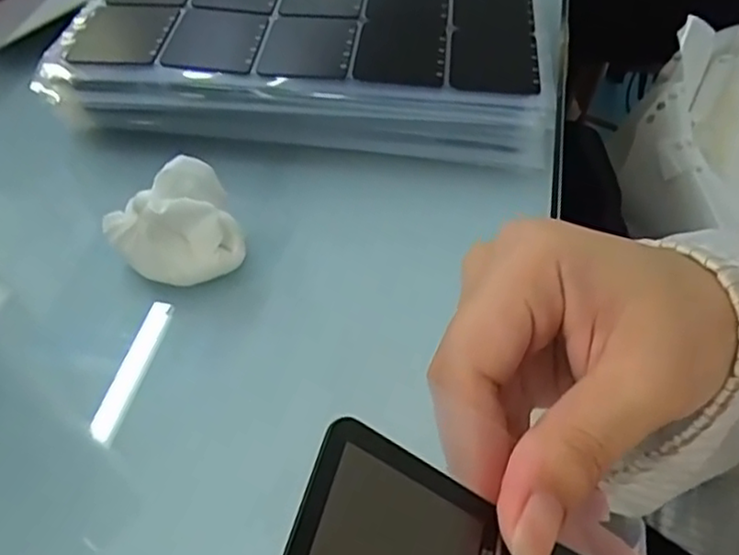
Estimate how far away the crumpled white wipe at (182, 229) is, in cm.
31.8
